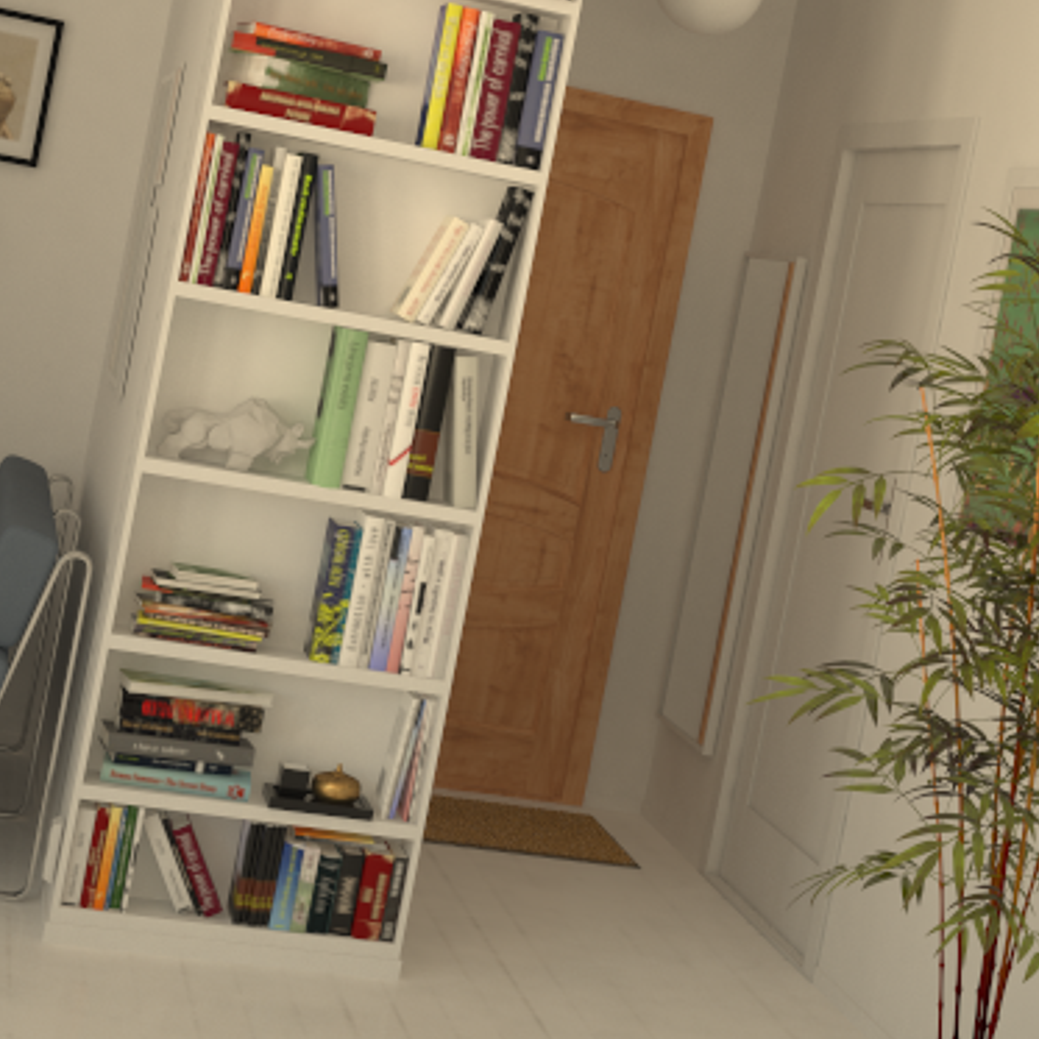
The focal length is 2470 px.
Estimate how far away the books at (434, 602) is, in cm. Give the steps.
Endpoints: (446, 529), (420, 676)
True size ≈ 31.3 cm
Size in the image = √((446 - 420)² + (676 - 529)²) = 149 px
Distance from the camera = focal length · true size / size in the image = 2470 · 31.3 / 149 = 518.9 cm
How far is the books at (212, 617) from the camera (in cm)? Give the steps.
Endpoints: (138, 610), (269, 624)
True size ≈ 26.9 cm
Size in the image = √((269 - 138)² + (624 - 610)²) = 132 px
Distance from the camera = focal length · true size / size in the image = 2470 · 26.9 / 132 = 503.4 cm
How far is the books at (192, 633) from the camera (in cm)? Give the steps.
Endpoints: (135, 619), (264, 639)
True size ≈ 26.8 cm
Size in the image = √((264 - 135)² + (639 - 619)²) = 131 px
Distance from the camera = focal length · true size / size in the image = 2470 · 26.8 / 131 = 505.3 cm
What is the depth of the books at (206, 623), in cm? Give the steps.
Endpoints: (135, 618), (266, 634)
True size ≈ 26.9 cm
Size in the image = √((266 - 135)² + (634 - 618)²) = 132 px
Distance from the camera = focal length · true size / size in the image = 2470 · 26.9 / 132 = 503.4 cm
